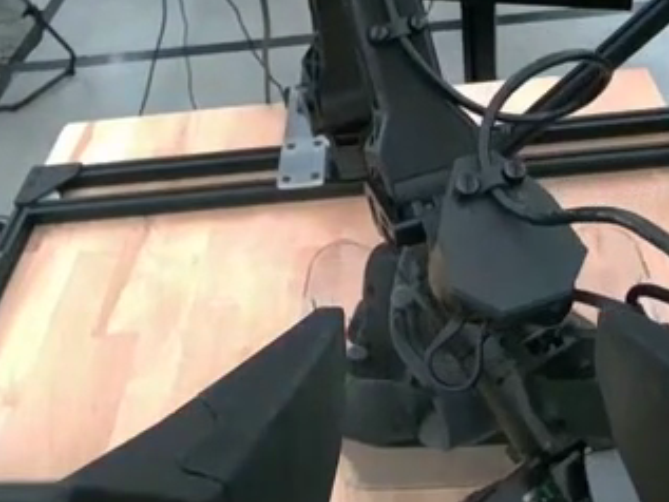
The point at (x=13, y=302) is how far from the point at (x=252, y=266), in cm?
24.2
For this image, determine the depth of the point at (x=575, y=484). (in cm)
33.7
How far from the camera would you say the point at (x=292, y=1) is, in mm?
2766
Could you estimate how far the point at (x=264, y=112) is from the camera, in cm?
86.2
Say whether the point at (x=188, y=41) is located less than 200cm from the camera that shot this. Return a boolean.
false
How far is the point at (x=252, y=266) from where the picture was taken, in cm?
70.2
